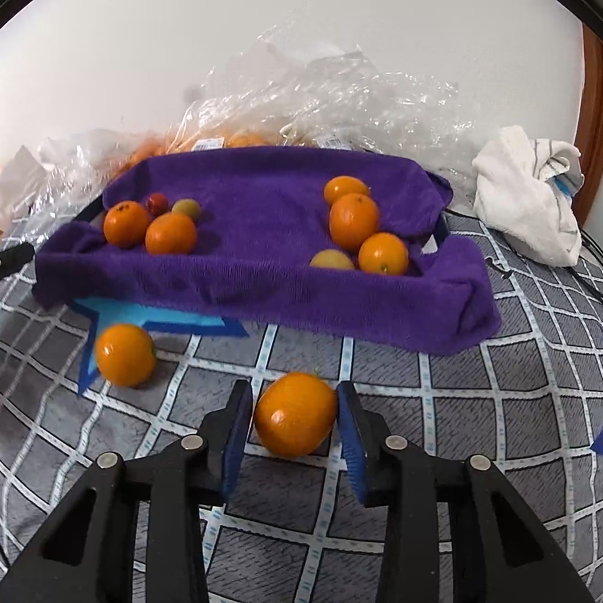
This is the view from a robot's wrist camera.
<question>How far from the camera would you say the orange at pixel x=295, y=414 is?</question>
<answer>About 9.8 cm.</answer>
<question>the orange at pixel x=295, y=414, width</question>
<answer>About 3.0 cm.</answer>
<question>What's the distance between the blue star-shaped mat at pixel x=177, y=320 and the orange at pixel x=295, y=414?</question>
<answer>About 10.4 cm.</answer>
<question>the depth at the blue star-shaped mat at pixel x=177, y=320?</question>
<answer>About 16.6 cm.</answer>
